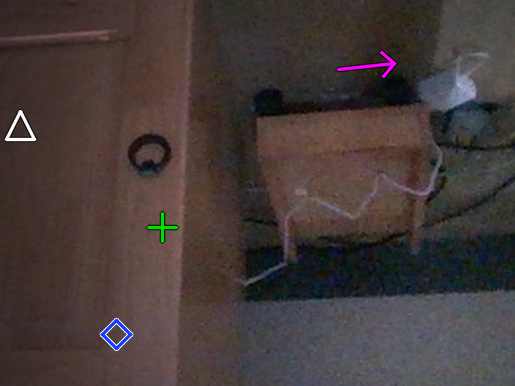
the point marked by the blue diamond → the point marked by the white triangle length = 0.232 m.
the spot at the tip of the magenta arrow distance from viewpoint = 1.162 m.
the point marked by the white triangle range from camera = 0.773 m.
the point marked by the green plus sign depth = 0.735 m.
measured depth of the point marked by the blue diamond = 0.696 m.
